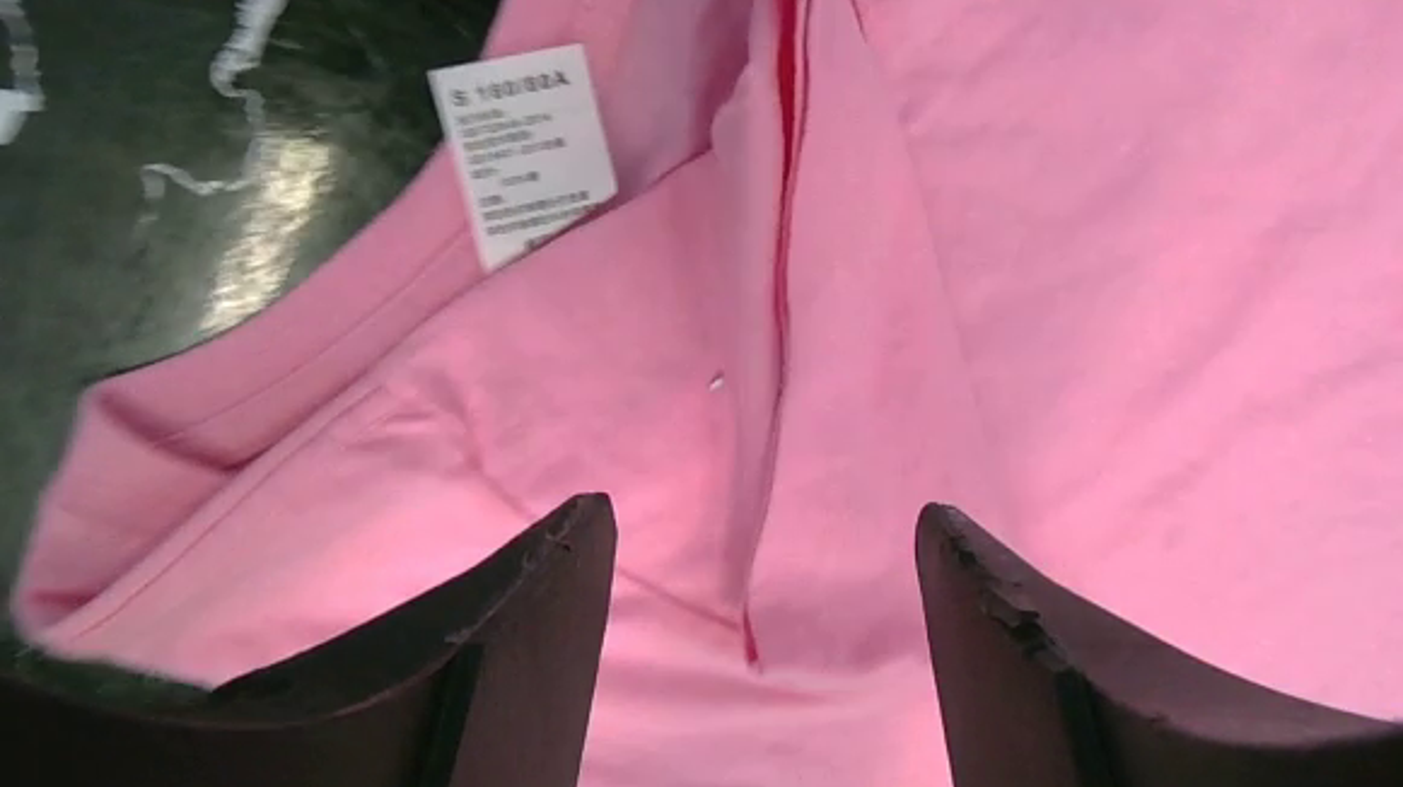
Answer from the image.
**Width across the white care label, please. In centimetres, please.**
~3.0 centimeters

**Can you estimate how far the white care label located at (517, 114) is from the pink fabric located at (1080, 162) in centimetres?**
~13.4 centimeters

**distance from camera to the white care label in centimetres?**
~19.3 centimeters

